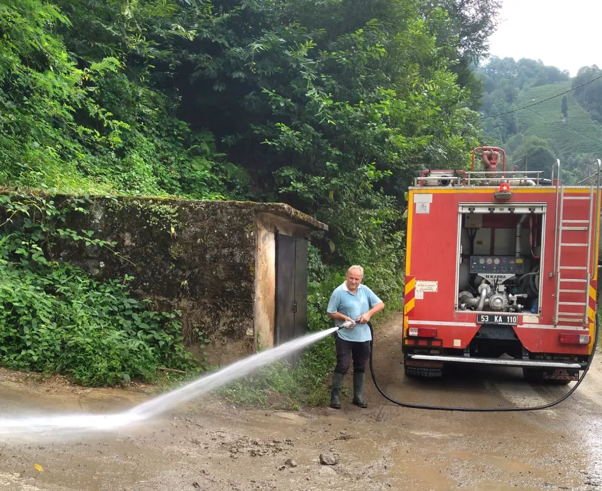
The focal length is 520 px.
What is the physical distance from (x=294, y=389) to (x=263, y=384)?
1.63 ft

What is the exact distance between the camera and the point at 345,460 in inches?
174

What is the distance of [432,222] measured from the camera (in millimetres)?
7414

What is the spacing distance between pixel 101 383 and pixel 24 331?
100 centimetres

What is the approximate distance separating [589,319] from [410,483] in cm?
422

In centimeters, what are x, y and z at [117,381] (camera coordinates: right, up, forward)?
(-197, -146, 553)

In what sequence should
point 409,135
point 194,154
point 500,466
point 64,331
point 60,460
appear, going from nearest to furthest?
point 60,460, point 500,466, point 64,331, point 194,154, point 409,135

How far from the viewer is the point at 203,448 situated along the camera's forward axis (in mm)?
4340

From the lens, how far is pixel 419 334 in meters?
7.25

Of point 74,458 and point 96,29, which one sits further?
point 96,29

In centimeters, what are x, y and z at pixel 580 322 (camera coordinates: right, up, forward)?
(373, -103, 689)

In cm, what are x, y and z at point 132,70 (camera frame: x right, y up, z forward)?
(-377, 394, 1160)

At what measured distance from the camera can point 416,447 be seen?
4910 millimetres

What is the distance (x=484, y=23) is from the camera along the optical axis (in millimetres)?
29594

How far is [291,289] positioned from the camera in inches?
325

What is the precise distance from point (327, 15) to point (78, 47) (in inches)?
249

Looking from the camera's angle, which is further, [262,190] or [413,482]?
[262,190]

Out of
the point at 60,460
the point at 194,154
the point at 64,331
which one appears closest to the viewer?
the point at 60,460

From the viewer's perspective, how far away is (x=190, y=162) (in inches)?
476

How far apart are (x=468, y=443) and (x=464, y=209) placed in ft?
11.3

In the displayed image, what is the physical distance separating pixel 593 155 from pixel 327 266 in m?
58.4

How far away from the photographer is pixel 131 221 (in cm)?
649
